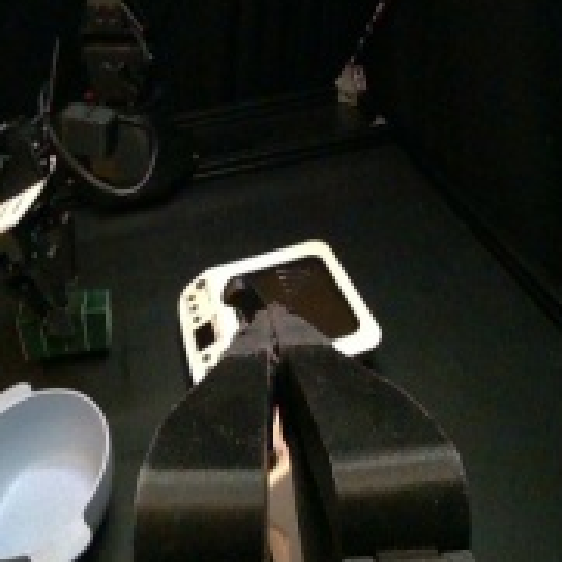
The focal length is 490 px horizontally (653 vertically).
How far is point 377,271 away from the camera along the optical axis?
62.7cm

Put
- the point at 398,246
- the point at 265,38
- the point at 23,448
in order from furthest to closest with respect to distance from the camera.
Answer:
the point at 265,38 → the point at 398,246 → the point at 23,448

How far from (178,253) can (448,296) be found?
0.35 meters

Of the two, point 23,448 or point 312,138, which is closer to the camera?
point 23,448

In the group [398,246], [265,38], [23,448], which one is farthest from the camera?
[265,38]

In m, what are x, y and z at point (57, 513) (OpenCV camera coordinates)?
(-0.187, 0.146, 0.395)

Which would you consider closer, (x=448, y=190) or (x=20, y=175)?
(x=20, y=175)

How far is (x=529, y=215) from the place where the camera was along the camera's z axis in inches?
27.27

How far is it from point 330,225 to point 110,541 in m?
0.43

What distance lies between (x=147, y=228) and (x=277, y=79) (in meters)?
0.41

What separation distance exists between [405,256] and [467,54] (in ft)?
0.91

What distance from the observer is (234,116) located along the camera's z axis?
3.086 ft

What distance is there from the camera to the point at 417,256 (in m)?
0.65

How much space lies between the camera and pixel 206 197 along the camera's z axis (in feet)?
2.50

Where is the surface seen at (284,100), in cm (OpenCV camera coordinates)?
(0.5, -26.8, 96.9)

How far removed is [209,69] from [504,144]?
53.0 centimetres

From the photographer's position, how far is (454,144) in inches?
31.49

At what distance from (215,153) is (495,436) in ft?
1.84

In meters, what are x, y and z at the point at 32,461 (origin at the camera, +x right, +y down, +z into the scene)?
(-0.221, 0.120, 0.419)

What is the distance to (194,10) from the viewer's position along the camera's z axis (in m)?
0.88

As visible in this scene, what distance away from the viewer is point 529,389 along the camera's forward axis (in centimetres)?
49.4

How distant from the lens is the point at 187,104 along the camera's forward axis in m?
0.94

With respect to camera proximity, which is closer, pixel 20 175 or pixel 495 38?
pixel 20 175
